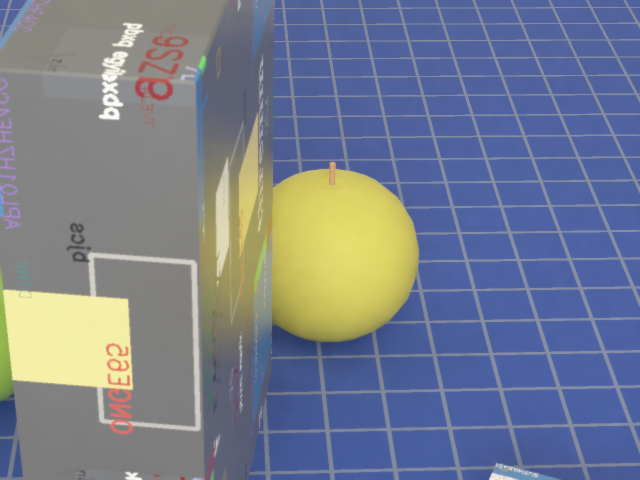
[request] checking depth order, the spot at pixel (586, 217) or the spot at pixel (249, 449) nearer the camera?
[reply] The spot at pixel (249, 449)
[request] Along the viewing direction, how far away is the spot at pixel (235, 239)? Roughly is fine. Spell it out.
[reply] Fifty-one centimetres
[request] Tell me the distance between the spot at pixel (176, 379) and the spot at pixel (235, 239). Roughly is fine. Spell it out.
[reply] Seven centimetres
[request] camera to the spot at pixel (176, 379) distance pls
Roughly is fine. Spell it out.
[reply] Forty-six centimetres
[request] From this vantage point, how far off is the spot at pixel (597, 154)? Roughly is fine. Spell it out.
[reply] Eighty-four centimetres
